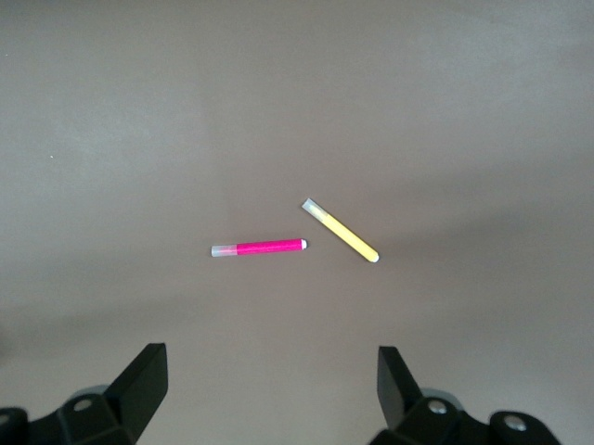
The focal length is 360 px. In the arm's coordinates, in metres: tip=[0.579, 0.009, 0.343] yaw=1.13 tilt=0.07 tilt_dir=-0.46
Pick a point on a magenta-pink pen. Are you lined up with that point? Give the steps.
Magenta-pink pen: pixel (283, 245)
Spot straight below the gripper: (289, 219)
Error right in the picture ≈ -0.009 m
Error up in the picture ≈ -0.036 m
Picture right, in the arm's axes = (cos(yaw), sin(yaw)) = (cos(1.13), sin(1.13)) = (0.427, 0.904)
Picture up, in the arm's axes = (-sin(yaw), cos(yaw)) = (-0.904, 0.427)
Move = error right × picture right + error up × picture up = -0.009 × (0.427, 0.904) + (-0.036) × (-0.904, 0.427) = (0.029, -0.024) m
Target = tip + move = (0.579, 0.009) + (0.029, -0.024) = (0.608, -0.015) m
Distance to move = √(0.029² + (-0.024)²) = 0.038 m
Lined up (within 0.02 m)? 0.038 ≥ 0.02, so no
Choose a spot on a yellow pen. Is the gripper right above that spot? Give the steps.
Yellow pen: pixel (310, 206)
Spot straight below the gripper: (289, 219)
Error right in the picture ≈ 0.030 m
Error up in the picture ≈ 0.019 m
Picture right, in the arm's axes = (cos(yaw), sin(yaw)) = (cos(1.13), sin(1.13)) = (0.427, 0.904)
Picture up, in the arm's axes = (-sin(yaw), cos(yaw)) = (-0.904, 0.427)
Move = error right × picture right + error up × picture up = 0.030 × (0.427, 0.904) + 0.019 × (-0.904, 0.427) = (-0.004, 0.035) m
Target = tip + move = (0.579, 0.009) + (-0.004, 0.035) = (0.575, 0.044) m
Distance to move = √((-0.004)² + 0.035²) = 0.035 m
Lined up (within 0.02 m)? 0.035 ≥ 0.02, so no
